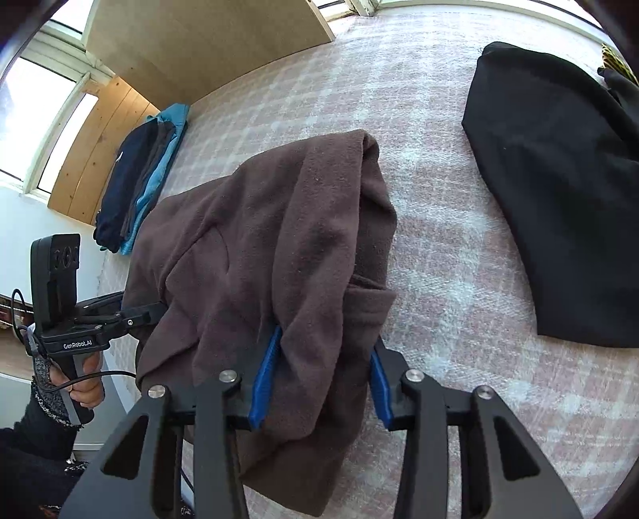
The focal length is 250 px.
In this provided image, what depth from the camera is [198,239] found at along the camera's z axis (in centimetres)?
14.8

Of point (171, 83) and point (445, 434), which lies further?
point (171, 83)

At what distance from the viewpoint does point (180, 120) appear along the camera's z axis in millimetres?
357

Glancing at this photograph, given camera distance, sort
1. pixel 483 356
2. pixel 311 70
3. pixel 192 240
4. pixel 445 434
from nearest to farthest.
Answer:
pixel 445 434 → pixel 483 356 → pixel 192 240 → pixel 311 70

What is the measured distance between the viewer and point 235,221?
140 millimetres

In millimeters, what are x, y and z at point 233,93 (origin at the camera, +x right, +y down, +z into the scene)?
(-144, -290, 323)

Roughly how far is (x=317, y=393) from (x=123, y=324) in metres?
0.178

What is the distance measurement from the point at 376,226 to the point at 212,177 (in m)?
0.232

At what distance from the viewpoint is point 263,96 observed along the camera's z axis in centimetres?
26.5

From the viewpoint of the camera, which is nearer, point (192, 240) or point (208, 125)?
point (192, 240)

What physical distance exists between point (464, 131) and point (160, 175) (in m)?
0.439

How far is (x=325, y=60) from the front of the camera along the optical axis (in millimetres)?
225

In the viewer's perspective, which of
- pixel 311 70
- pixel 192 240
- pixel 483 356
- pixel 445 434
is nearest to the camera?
pixel 445 434

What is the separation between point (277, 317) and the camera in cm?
10.6

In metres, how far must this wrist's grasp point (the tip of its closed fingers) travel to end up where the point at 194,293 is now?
0.086

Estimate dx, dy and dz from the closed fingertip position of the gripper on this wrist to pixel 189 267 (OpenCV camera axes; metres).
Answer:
(-0.086, -0.035, 0.016)

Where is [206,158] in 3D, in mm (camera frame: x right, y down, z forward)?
(-156, -148, 292)

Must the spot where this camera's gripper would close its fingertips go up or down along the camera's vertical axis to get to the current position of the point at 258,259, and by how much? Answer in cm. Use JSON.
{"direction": "up", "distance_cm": 3.9}

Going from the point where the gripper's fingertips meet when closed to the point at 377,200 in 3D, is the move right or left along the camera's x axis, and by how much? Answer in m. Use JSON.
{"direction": "right", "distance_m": 0.027}

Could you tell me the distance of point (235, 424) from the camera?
0.203 ft

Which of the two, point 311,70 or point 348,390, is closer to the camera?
point 348,390

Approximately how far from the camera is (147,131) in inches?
12.42

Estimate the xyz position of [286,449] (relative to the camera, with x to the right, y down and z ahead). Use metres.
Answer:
(-0.018, 0.098, 0.103)

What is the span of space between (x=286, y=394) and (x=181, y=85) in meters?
0.612

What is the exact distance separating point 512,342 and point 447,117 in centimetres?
14.9

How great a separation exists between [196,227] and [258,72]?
1.100ft

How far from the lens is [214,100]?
0.362 m
